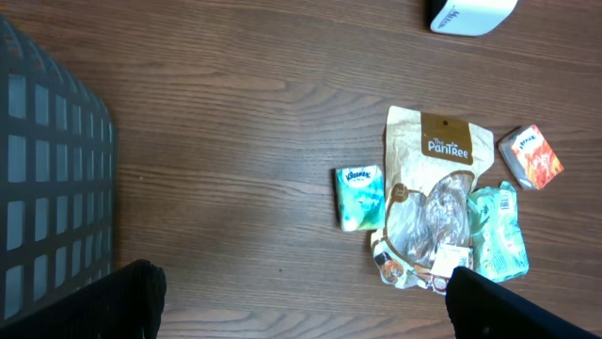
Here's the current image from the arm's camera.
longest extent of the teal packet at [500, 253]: 4.6 inches
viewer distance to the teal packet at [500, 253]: 15.3 inches
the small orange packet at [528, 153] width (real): 2.2 inches
